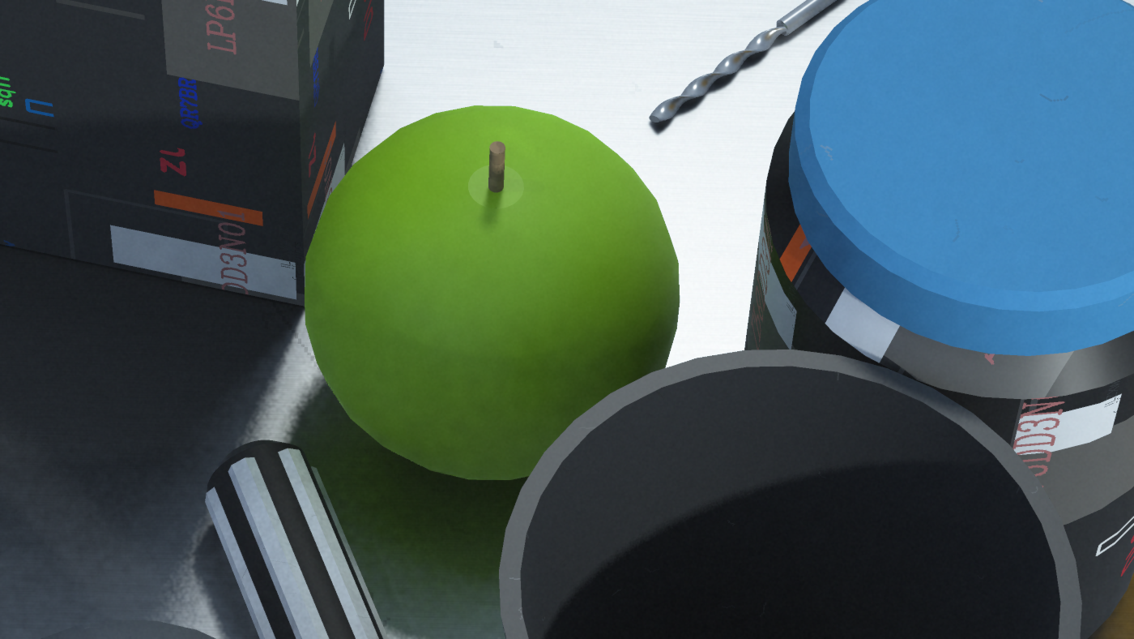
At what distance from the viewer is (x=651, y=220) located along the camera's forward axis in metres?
0.631

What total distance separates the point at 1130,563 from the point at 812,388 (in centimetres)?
9.3

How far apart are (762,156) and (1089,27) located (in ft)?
0.425

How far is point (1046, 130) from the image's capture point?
0.566m

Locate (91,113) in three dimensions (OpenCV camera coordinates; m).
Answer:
(-0.080, -0.035, 0.643)

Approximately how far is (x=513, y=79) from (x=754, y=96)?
45 mm

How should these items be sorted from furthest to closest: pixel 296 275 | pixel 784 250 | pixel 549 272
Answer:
pixel 296 275, pixel 549 272, pixel 784 250

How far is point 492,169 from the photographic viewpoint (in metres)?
0.614

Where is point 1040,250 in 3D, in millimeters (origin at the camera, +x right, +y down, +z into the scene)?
(68, -10, 553)

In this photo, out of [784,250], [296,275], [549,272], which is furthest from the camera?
[296,275]

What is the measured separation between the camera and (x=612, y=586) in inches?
22.84

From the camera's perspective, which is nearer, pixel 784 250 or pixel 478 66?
pixel 784 250

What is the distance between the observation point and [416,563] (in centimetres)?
64.5

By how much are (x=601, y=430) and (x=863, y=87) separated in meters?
0.066

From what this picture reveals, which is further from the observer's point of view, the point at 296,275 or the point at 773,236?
the point at 296,275

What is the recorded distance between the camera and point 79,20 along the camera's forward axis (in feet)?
2.048

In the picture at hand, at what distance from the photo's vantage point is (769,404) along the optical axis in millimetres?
564

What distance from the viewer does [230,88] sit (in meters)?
0.630

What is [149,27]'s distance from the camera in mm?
622

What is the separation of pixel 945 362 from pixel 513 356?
8.2cm

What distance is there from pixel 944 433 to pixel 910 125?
0.151 feet

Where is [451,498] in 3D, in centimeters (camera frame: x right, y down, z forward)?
(-2.0, 3.0, 65.3)

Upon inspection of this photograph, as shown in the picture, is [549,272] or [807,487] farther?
[549,272]
